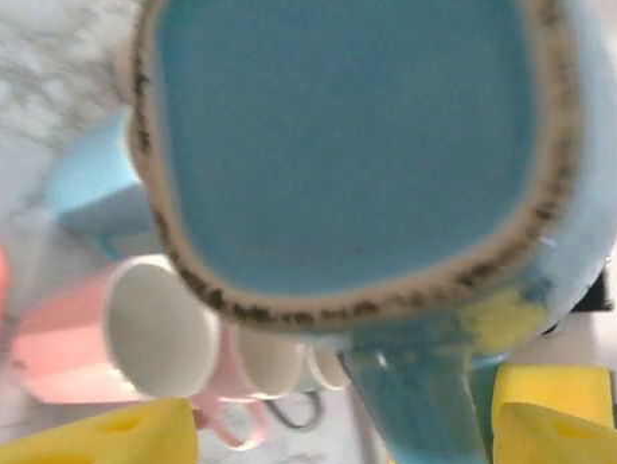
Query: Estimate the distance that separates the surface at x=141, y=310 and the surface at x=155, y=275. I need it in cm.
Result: It's about 2.7 cm.
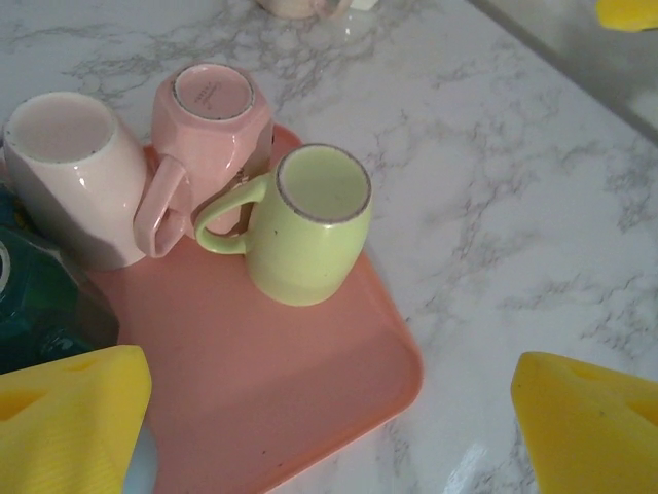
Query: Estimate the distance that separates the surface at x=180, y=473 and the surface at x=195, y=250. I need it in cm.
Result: It's about 14.9 cm.
